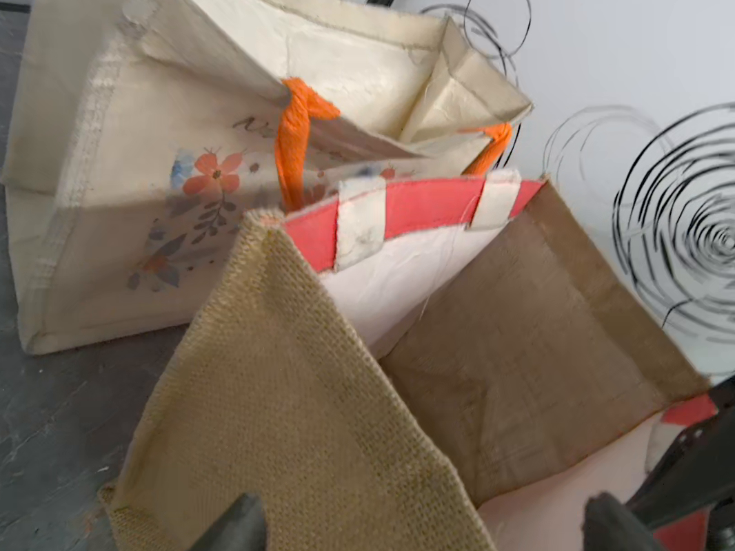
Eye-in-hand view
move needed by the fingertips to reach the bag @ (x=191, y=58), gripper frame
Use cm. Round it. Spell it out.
left by eleven centimetres; up by six centimetres; forward by sixteen centimetres

